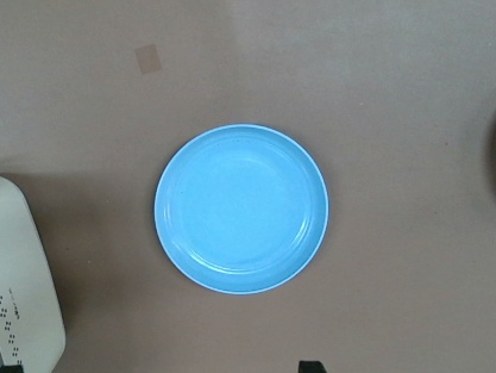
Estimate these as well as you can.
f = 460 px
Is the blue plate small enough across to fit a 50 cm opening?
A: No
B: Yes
B: Yes
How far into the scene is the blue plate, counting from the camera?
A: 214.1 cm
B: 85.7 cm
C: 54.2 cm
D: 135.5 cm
C: 54.2 cm
